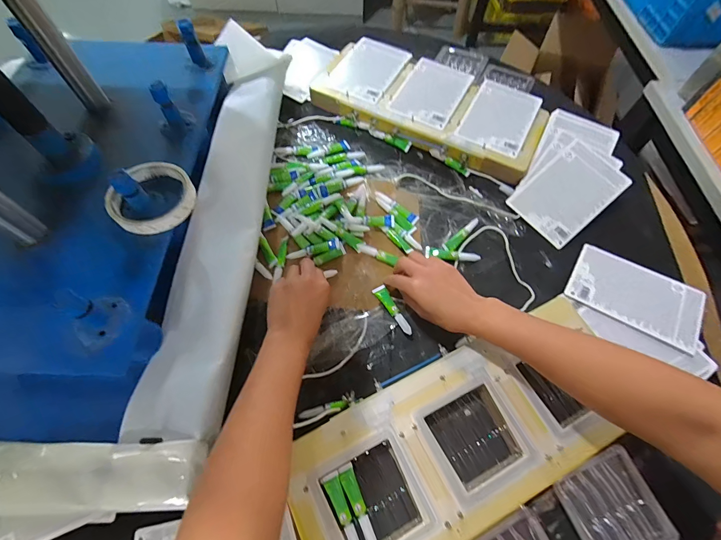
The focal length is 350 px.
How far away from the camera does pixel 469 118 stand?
24.47 inches

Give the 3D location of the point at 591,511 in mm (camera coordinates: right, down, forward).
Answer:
(264, 276, 396)

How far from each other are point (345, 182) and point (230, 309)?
11.34 inches

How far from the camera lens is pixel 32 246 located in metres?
0.370

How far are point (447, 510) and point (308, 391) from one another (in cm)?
20.2

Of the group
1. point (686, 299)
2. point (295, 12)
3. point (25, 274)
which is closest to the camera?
point (25, 274)

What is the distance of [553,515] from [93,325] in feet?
1.726

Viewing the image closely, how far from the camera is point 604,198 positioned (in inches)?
22.05

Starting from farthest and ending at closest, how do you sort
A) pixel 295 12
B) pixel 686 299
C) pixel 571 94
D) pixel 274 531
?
pixel 295 12 → pixel 571 94 → pixel 686 299 → pixel 274 531

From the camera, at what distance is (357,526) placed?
0.363 m

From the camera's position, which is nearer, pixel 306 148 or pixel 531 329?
pixel 531 329

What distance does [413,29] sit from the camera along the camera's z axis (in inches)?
91.54

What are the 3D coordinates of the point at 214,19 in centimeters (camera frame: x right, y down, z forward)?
(-89.2, -153.0, 211.9)

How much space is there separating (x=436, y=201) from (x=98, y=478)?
1.838 ft

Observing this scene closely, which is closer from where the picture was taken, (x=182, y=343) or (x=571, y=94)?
(x=182, y=343)

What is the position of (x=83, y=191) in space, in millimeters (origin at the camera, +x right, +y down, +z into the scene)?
(-315, -89, 394)

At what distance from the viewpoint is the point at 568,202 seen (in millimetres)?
573

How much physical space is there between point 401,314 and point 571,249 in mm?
307

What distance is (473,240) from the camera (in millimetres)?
566

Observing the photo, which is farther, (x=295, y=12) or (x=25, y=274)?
(x=295, y=12)

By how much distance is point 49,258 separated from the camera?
1.204ft

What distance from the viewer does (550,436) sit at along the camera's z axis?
40.1cm

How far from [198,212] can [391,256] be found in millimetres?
269
